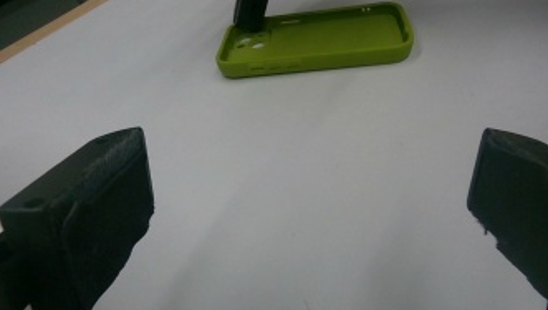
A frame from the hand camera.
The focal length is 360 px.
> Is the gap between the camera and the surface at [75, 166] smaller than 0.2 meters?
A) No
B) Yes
B
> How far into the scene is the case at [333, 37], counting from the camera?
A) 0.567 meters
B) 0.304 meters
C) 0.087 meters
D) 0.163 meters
B
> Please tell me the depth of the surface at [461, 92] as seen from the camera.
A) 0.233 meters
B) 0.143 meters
A
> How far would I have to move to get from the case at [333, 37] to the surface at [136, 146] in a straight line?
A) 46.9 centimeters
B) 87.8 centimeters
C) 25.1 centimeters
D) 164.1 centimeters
C
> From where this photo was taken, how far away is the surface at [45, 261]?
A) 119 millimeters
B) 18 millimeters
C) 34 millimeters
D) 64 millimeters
D
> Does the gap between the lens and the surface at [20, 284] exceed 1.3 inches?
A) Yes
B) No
A
